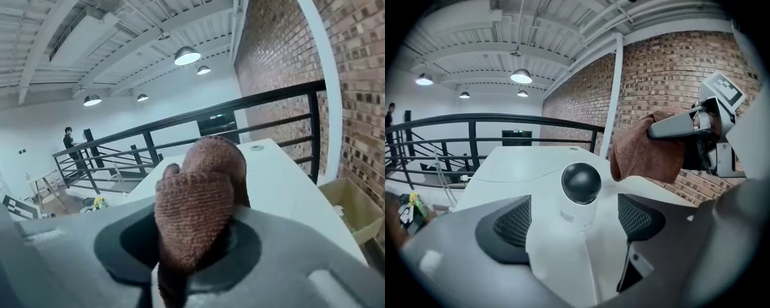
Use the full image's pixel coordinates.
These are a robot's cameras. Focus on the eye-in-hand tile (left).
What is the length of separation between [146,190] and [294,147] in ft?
6.447

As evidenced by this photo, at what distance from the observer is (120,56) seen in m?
2.289

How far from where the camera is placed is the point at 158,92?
5.723 m

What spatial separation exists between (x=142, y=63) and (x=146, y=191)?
472.6 cm

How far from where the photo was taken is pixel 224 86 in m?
5.149

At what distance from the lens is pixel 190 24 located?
1793 millimetres

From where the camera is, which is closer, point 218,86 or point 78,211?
point 78,211

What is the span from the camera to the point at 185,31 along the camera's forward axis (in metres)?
2.378

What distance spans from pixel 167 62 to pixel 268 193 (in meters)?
4.977

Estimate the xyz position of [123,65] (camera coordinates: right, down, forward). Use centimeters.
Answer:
(-221.5, -279.1, 319.8)

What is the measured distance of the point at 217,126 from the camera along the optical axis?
619.8 cm

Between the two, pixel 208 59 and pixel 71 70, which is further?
pixel 208 59

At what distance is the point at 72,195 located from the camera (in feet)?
7.191

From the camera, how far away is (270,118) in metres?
2.315

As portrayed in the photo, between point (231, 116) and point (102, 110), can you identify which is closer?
point (102, 110)

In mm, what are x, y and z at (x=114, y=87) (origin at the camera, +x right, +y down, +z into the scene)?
(-3473, -2844, 4626)

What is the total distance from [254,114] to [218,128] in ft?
8.273
